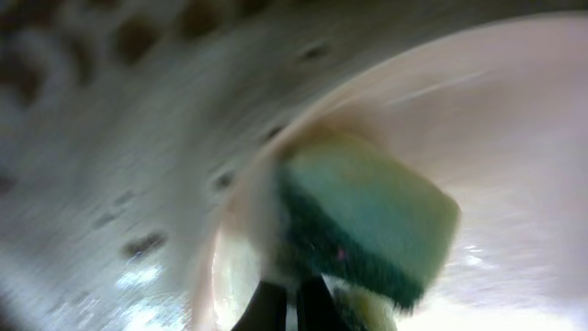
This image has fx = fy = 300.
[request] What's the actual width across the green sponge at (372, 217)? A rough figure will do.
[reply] Roughly 4 centimeters
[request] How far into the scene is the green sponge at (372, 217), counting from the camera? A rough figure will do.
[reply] Roughly 9 centimeters
